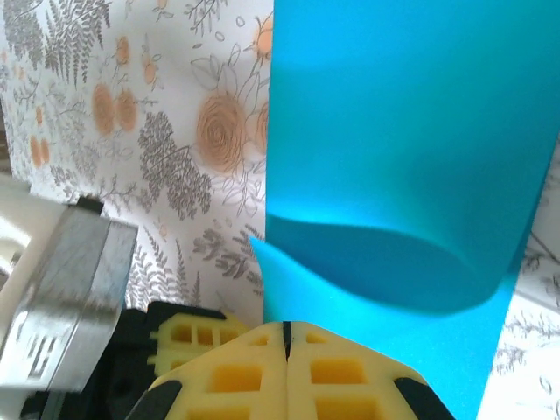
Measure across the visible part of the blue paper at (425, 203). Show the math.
Physical size ≈ 10.3 cm
Edges: (267, 191), (533, 212)
Size in the image = √((533 − 267)² + (212 − 191)²) = 267 px
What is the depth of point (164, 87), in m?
0.206
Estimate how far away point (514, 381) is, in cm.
10.5
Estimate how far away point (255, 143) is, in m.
0.163
